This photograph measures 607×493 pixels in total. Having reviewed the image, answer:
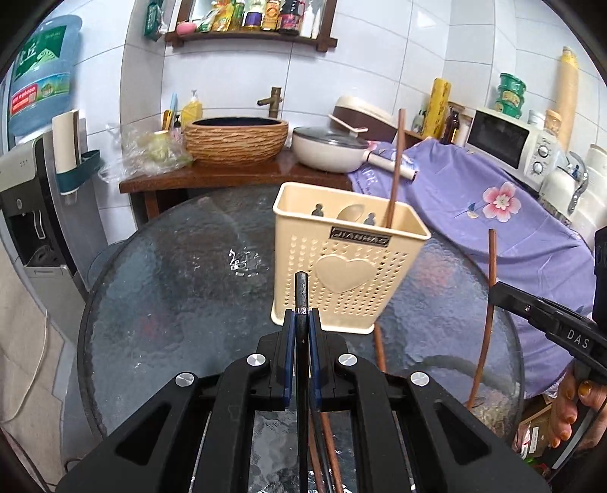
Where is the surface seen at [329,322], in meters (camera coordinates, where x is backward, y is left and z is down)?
(-0.273, -0.032, 0.082)

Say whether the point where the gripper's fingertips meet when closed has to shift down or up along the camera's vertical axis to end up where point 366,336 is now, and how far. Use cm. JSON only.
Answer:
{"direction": "down", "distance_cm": 7.1}

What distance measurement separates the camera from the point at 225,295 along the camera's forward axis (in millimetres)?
305

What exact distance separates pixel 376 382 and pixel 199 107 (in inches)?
44.36

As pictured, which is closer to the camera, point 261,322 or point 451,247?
point 261,322

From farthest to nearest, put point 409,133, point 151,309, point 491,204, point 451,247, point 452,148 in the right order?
point 409,133 → point 452,148 → point 491,204 → point 451,247 → point 151,309

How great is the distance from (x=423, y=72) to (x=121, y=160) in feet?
4.92

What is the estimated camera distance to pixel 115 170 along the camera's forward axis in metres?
0.53

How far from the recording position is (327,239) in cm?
19.5

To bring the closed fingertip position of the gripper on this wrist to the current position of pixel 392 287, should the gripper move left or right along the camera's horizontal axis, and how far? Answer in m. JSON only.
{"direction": "right", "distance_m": 0.093}

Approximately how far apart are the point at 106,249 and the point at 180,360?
30.39 inches

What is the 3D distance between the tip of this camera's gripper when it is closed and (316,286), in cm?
10.4

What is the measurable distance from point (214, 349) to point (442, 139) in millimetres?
1191

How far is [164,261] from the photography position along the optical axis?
1.099 feet

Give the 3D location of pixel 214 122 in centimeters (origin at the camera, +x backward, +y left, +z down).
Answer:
(-80.4, 36.9, -55.0)

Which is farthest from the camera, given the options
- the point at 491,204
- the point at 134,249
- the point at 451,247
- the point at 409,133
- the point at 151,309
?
the point at 409,133

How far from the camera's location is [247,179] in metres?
0.67

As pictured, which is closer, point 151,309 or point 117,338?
point 117,338

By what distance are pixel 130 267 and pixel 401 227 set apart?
404 mm

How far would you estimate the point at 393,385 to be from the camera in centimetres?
7.0

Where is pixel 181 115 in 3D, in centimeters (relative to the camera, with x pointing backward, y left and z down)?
(-78.3, 53.2, -60.9)

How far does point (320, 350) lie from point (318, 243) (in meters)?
0.12

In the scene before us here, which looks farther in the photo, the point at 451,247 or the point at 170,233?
the point at 451,247

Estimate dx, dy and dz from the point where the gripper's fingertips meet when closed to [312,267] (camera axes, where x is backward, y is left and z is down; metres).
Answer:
(-0.085, -0.009, -0.023)

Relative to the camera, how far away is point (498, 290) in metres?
0.14

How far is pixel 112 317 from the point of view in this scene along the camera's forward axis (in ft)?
0.76

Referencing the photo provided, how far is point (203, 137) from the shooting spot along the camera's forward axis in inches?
23.76
